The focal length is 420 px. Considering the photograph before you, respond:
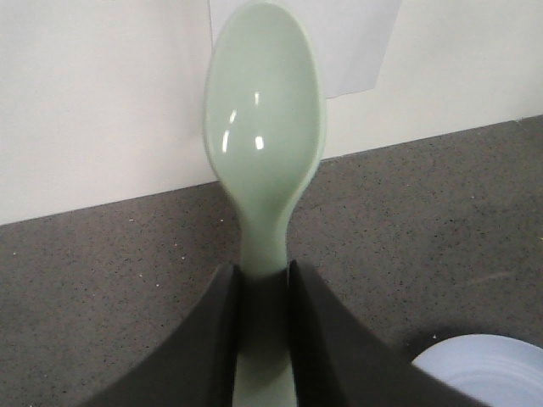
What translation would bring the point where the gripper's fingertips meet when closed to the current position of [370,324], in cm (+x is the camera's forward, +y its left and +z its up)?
(32.6, -11.1, -12.0)

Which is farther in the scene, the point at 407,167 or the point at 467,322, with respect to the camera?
the point at 407,167

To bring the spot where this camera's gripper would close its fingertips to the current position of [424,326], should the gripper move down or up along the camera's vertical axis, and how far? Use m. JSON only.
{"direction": "down", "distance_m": 0.120}

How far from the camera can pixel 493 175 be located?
22.47 inches

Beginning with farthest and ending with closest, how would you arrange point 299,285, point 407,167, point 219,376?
1. point 407,167
2. point 299,285
3. point 219,376

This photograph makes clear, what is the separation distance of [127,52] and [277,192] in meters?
0.344

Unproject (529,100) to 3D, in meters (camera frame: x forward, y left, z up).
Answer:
(0.607, -0.376, 0.118)

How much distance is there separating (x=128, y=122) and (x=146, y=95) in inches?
1.64

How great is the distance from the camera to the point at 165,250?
19.95 inches

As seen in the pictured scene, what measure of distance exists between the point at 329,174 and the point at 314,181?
2.5 centimetres

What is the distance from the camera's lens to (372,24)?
437mm

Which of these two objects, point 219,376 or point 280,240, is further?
point 280,240

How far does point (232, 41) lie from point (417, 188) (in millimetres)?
503

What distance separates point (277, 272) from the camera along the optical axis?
10.8cm

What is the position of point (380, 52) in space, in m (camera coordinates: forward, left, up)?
(0.472, -0.128, 0.146)

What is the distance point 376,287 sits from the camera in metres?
0.473

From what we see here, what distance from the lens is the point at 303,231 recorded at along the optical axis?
52.1 cm

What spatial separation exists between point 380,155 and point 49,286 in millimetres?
453

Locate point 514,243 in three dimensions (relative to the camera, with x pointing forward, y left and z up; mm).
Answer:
(505, -296, -73)

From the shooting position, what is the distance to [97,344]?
0.439 metres

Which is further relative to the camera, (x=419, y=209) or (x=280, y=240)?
(x=419, y=209)

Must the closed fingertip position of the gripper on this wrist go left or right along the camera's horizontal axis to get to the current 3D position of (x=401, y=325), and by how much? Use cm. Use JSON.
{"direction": "right", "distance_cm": 14.3}

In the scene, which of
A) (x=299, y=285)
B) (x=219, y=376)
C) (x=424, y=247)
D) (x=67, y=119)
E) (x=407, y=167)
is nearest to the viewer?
(x=219, y=376)

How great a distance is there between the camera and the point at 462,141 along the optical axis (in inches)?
24.03

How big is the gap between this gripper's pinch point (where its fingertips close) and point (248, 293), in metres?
0.014

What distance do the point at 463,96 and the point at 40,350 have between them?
590 millimetres

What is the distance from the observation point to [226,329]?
0.278 feet
